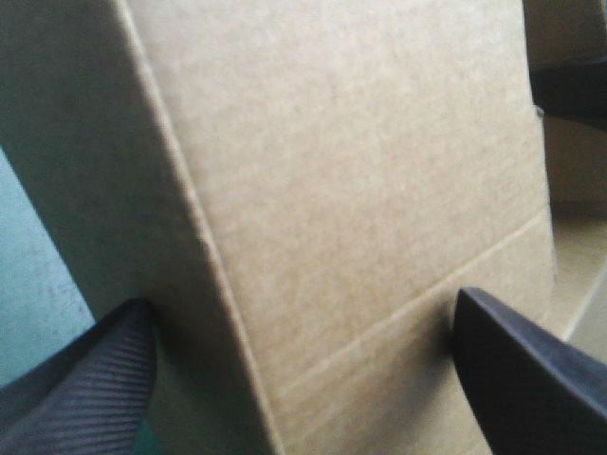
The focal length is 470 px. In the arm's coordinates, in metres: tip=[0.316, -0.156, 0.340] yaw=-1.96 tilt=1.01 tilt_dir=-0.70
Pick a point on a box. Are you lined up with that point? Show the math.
Box: pixel (360, 171)
Spot straight below the gripper: (306, 327)
Error right in the image ≈ -0.003 m
Error up in the image ≈ 0.024 m
Image right, in the arm's axes = (cos(yaw), sin(yaw)) = (cos(-1.96), sin(-1.96)) = (-0.379, -0.925)
Image up, in the arm's axes = (-sin(yaw), cos(yaw)) = (0.925, -0.379)
Move = error right × image right + error up × image up = -0.003 × (-0.379, -0.925) + 0.024 × (0.925, -0.379) = (0.023, -0.006) m
Target = tip + move = (0.316, -0.156) + (0.023, -0.006) = (0.339, -0.162) m
Length of the move = √(0.023² + (-0.006)²) = 0.024 m
Lined up (within 0.02 m)? 0.024 ≥ 0.02, so no
